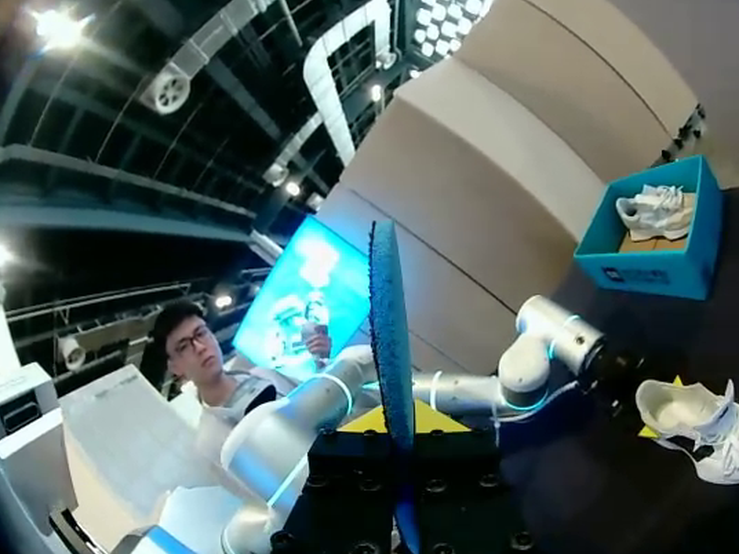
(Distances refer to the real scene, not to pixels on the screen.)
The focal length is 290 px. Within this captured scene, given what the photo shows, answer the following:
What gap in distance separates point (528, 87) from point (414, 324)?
1980 mm

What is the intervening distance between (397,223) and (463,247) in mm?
465

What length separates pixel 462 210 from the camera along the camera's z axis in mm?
1724

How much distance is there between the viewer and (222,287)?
709.2 centimetres

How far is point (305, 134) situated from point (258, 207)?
231.9 centimetres

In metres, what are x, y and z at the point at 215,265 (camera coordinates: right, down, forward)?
(-4.122, -0.362, 7.003)

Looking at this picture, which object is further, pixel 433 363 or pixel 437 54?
pixel 437 54

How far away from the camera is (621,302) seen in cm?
51.5

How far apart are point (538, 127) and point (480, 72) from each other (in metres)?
0.61

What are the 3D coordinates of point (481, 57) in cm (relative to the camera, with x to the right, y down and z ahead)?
(75.9, -166.3, 158.4)

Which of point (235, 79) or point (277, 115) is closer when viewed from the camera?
point (235, 79)

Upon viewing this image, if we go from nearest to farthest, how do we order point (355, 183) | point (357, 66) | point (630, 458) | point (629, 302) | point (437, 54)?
point (630, 458), point (629, 302), point (355, 183), point (437, 54), point (357, 66)

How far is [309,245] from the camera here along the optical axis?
1.70 m

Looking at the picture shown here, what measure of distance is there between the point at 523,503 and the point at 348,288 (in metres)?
1.43

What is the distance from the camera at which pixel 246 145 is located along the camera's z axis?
18.598 feet

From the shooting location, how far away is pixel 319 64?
4.14 metres

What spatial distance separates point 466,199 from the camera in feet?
5.52

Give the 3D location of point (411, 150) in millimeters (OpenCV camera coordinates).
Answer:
(240, -781, 1662)

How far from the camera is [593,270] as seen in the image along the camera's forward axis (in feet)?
1.91

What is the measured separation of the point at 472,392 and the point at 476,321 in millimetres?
1525

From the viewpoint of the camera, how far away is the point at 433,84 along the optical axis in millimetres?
1560

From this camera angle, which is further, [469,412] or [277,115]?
[277,115]

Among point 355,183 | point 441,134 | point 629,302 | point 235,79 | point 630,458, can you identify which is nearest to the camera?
point 630,458
